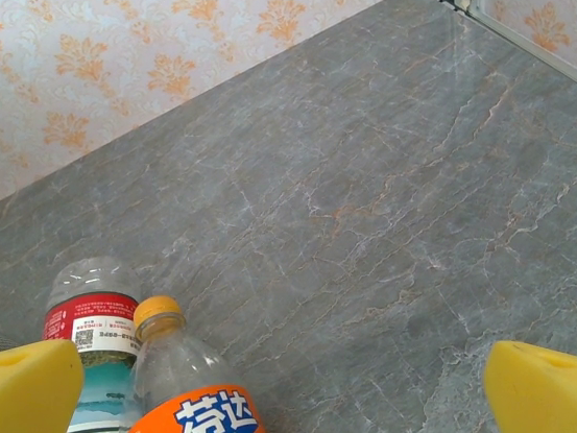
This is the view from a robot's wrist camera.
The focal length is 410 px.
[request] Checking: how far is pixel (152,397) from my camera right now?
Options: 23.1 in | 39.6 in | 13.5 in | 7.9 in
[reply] 7.9 in
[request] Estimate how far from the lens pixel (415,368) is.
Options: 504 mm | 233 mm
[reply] 233 mm
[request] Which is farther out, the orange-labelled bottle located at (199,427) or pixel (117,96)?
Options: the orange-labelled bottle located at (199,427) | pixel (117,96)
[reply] pixel (117,96)
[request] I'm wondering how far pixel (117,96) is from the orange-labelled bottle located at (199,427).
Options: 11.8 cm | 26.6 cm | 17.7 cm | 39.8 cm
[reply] 39.8 cm
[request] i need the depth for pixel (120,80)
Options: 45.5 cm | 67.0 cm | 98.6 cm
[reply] 45.5 cm
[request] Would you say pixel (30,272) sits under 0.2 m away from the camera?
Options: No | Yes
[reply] No
